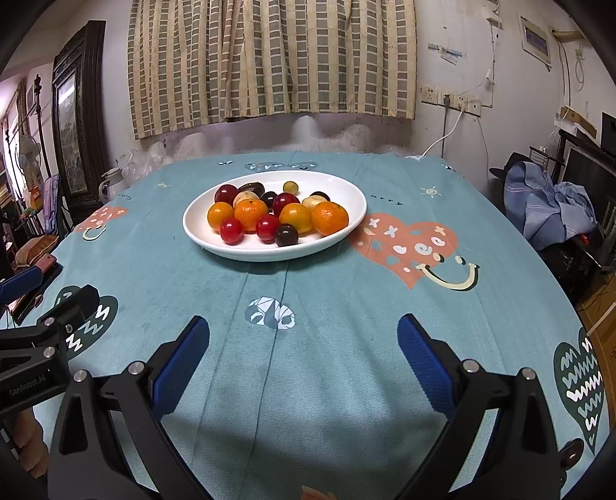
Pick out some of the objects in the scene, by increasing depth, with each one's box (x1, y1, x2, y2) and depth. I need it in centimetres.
- blue cloth: [24, 152, 582, 500]; 15.4 cm
- orange tangerine: [311, 201, 349, 236]; 26.3 cm
- orange tangerine: [234, 198, 269, 233]; 28.6 cm
- white oval plate: [182, 170, 367, 262]; 36.5 cm
- white pitcher: [99, 168, 129, 204]; 77.1 cm
- clear plastic bag: [118, 141, 172, 186]; 90.1 cm

